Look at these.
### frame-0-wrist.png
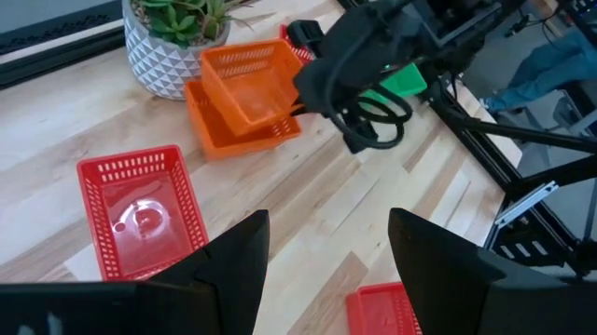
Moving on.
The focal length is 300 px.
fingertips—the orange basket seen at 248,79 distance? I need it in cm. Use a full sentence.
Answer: The distance from the fingertips to the orange basket seen at 248,79 is 42.5 centimeters.
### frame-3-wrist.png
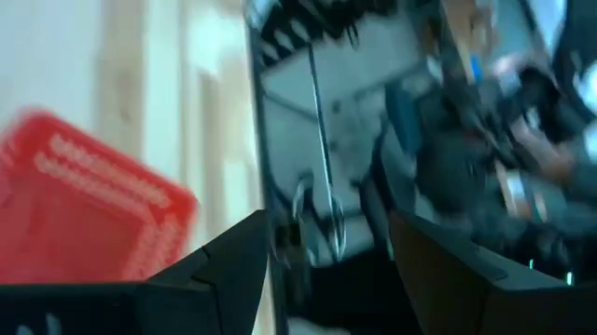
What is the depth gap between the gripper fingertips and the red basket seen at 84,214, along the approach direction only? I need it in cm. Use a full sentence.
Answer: Along the tool axis, the red basket seen at 84,214 sits beyond the tool tip by 9.0 centimeters.
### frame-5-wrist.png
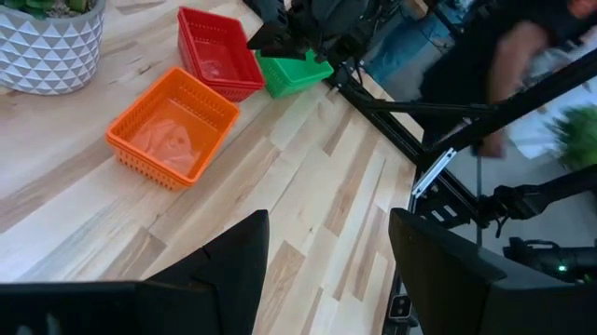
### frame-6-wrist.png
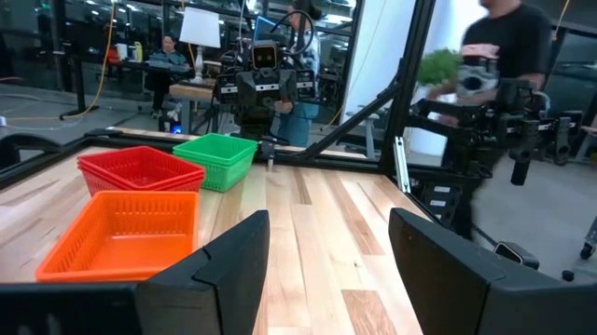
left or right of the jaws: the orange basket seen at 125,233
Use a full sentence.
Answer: For alignment with the orange basket seen at 125,233, the direction of travel is left.
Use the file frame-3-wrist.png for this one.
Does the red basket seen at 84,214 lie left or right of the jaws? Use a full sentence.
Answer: The side of the gripper that the red basket seen at 84,214 is on is the left.
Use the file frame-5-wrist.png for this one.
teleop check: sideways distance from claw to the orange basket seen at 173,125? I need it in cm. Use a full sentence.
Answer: The side-to-side move that centers the gripper on the orange basket seen at 173,125 is 20.7 centimeters to the left.
